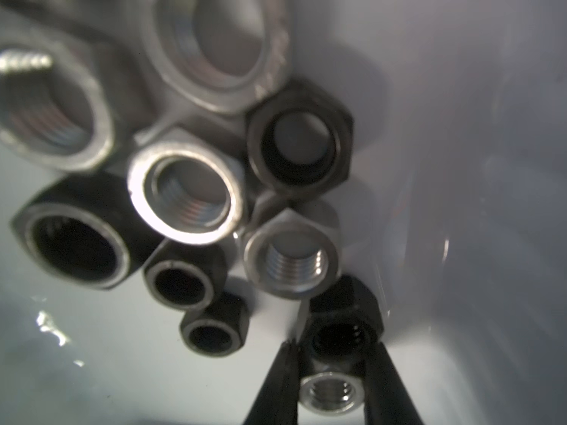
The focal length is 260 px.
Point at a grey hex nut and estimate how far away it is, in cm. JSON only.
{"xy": [54, 89], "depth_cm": 5.2}
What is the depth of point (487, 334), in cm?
7.8
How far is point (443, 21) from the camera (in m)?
0.051
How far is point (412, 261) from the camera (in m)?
0.081
